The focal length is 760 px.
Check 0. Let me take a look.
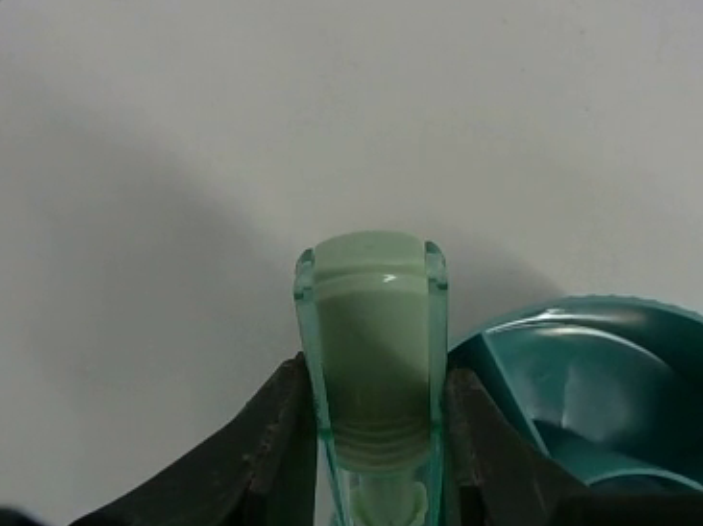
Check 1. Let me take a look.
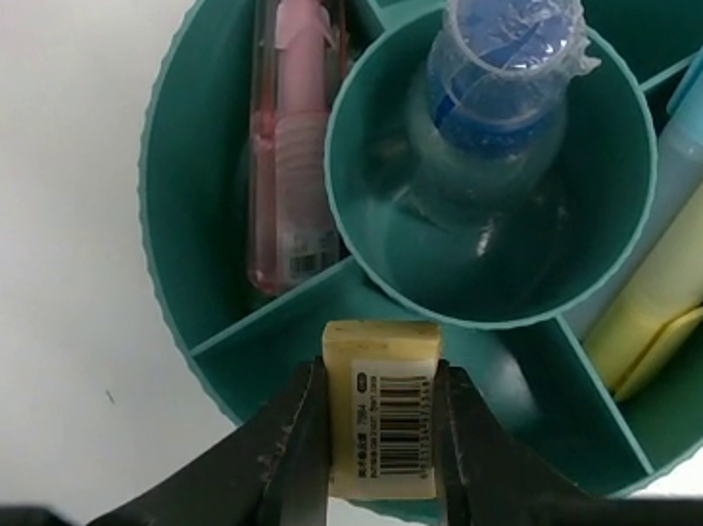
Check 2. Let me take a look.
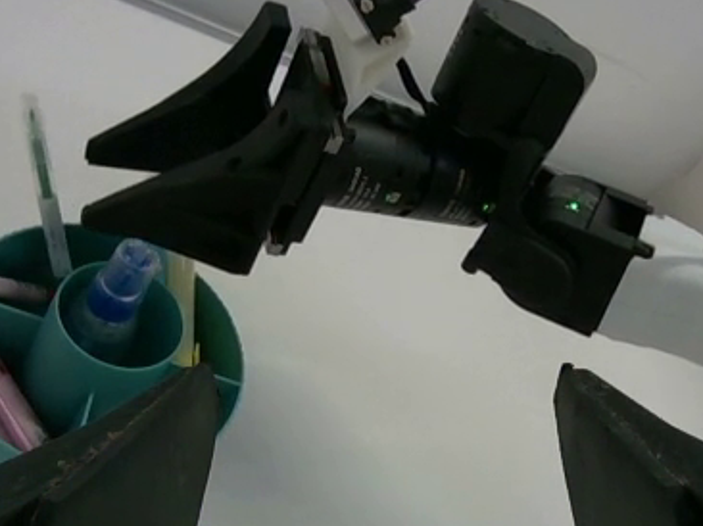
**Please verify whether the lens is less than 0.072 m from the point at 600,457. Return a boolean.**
False

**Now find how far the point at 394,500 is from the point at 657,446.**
0.46 m

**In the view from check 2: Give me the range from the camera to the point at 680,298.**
0.35 m

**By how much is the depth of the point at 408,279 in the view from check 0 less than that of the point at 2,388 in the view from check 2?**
0.23 m

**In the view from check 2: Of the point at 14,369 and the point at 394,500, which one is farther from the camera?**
The point at 394,500

